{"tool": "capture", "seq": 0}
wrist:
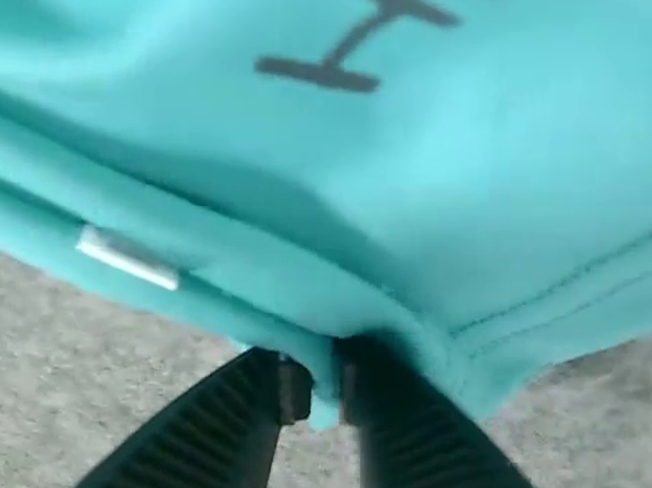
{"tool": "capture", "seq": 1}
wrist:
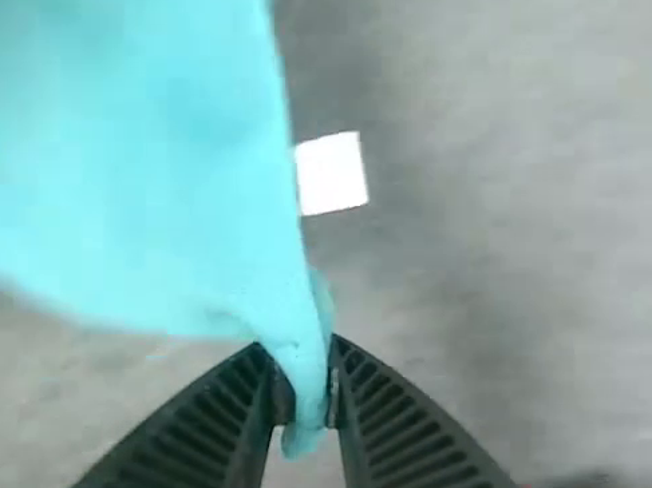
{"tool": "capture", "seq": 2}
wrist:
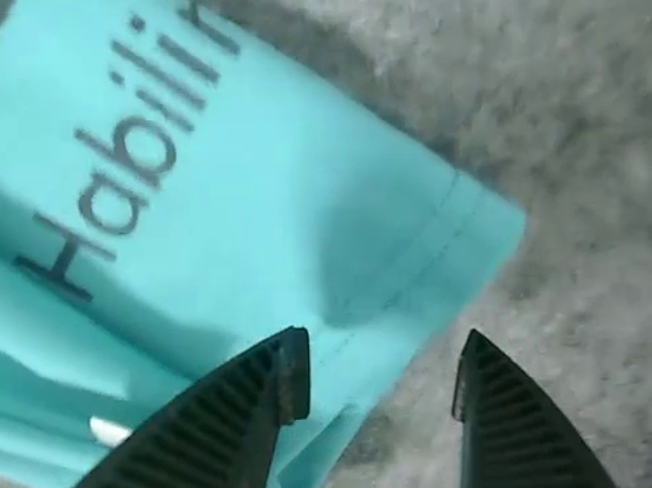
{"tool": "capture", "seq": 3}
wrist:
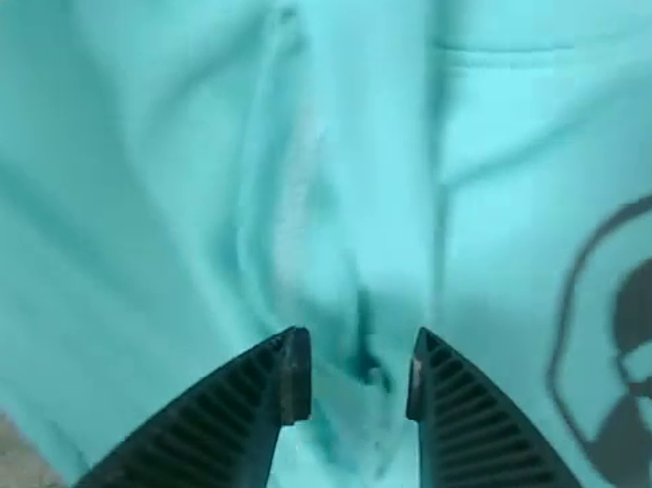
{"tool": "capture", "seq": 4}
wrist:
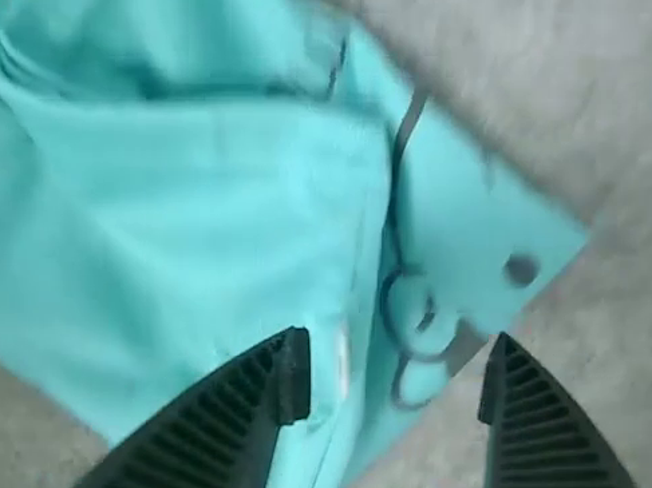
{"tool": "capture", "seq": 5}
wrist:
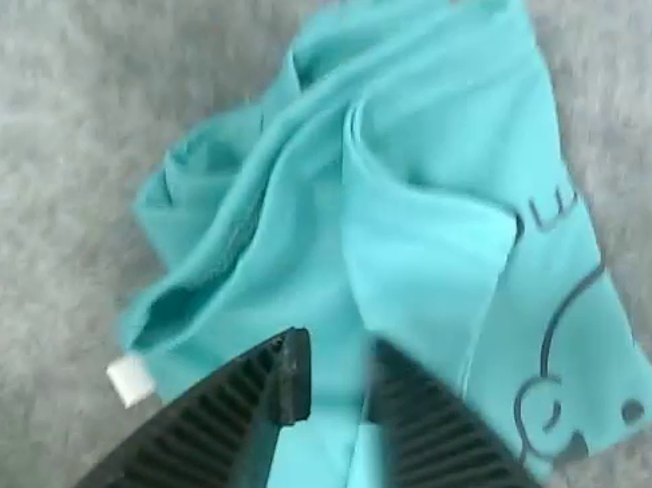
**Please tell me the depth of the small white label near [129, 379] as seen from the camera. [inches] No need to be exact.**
9

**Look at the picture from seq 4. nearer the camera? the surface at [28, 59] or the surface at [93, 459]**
surface at [28, 59]

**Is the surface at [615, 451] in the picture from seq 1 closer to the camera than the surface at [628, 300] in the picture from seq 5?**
No.

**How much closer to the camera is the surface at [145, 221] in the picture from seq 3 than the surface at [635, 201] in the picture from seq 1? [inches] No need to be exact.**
9

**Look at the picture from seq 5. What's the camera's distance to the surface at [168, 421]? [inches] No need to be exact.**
4

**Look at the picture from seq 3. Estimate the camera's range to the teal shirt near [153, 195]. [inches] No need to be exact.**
6

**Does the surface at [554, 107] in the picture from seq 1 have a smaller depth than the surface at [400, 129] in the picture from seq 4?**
No.

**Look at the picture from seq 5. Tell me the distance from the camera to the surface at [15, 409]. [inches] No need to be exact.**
9

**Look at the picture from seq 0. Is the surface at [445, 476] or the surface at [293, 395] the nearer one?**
surface at [445, 476]

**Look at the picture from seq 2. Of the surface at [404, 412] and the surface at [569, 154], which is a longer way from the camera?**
surface at [404, 412]

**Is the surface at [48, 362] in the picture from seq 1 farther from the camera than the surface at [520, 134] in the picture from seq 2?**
Yes.

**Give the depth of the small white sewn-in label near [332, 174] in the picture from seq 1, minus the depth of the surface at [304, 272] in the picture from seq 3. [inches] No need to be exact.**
6

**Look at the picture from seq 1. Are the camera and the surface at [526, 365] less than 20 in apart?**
Yes.

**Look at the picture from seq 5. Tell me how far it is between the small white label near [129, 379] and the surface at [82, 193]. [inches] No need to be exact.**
3

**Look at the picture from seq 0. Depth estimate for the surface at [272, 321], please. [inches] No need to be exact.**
5

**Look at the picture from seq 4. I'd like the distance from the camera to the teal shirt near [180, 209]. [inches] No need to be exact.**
6

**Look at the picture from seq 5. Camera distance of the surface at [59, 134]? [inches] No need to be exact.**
8

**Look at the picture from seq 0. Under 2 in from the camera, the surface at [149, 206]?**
No.

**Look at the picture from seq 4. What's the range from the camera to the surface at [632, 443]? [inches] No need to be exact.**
8

